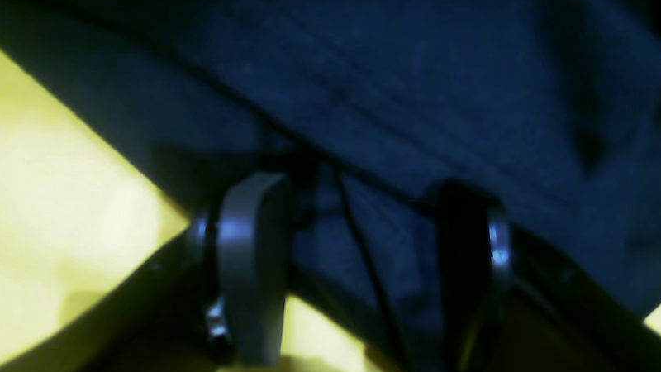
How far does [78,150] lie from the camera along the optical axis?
105 millimetres

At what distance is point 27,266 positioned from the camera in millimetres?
109

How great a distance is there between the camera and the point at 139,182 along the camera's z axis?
4.26 inches

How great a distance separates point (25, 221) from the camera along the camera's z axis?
106 mm

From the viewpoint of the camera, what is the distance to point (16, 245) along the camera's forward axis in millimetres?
107

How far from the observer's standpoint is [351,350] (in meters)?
0.138

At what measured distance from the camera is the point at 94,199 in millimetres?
108

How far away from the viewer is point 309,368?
13.8 cm
